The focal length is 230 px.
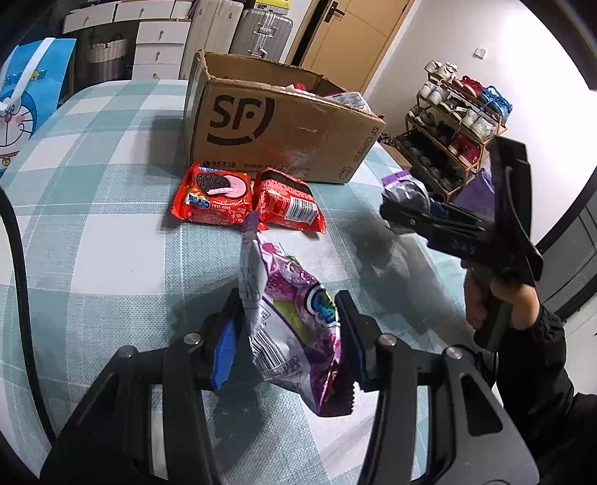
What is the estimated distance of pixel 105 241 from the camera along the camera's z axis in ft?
0.54

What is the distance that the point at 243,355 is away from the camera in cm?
16.2

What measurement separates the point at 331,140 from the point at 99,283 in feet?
0.99

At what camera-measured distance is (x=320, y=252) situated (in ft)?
0.86

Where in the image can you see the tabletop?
(89,208)

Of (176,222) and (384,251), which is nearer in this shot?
(176,222)

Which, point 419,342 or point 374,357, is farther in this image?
point 419,342

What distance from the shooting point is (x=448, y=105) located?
1.37 m

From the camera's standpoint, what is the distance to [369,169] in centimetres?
46.2

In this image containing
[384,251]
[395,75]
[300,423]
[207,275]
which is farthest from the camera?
[395,75]

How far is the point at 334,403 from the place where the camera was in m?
0.08

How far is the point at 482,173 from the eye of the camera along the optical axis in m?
1.26

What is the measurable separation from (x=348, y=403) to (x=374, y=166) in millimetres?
492

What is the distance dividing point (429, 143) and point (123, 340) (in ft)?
7.79

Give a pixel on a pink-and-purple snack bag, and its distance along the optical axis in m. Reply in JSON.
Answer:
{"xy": [293, 326], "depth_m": 0.108}

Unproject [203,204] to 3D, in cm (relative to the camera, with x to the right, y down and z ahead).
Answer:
(-8.8, -3.5, 20.2)

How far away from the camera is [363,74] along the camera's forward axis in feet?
7.47

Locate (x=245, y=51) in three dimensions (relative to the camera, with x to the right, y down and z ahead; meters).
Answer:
(-0.411, -1.536, 1.365)

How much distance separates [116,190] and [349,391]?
284 millimetres
